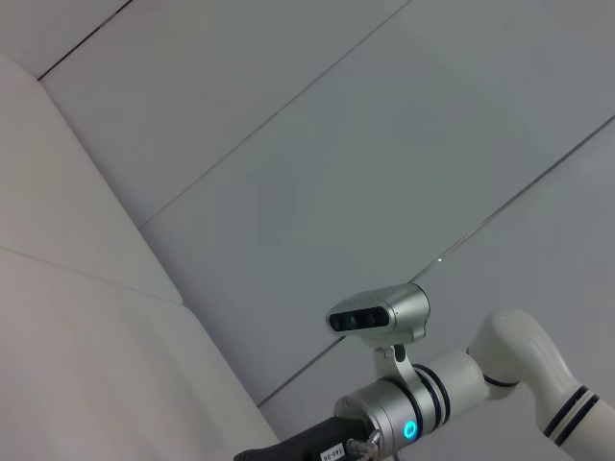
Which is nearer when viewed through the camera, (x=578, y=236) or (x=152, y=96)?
(x=578, y=236)

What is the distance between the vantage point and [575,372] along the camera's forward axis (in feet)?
2.754

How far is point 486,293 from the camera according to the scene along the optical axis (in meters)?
0.891

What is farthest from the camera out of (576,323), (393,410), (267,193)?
(267,193)

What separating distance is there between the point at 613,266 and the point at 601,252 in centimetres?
2.6

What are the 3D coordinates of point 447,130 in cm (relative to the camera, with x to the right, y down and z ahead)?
(23.9, -17.2, 96.4)

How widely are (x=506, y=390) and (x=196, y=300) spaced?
56.6 centimetres

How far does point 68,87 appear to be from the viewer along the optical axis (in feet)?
3.776

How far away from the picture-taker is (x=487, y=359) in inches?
22.58

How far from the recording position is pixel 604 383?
829 mm

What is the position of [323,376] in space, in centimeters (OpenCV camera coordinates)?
(3.5, 22.1, 91.7)

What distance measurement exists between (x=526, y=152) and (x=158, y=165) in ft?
2.076

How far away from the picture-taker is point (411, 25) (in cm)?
102.1

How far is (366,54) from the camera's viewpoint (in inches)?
40.51

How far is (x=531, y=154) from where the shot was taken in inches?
36.38

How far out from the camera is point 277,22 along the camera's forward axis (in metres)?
1.083

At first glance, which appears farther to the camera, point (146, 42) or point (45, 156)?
point (146, 42)

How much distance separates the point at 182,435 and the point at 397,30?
2.480ft

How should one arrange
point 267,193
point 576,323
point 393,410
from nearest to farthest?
point 393,410
point 576,323
point 267,193

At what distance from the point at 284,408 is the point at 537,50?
2.312 ft

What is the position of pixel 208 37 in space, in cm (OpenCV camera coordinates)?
(-17.5, -37.1, 110.8)

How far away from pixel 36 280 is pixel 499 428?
2.097 feet
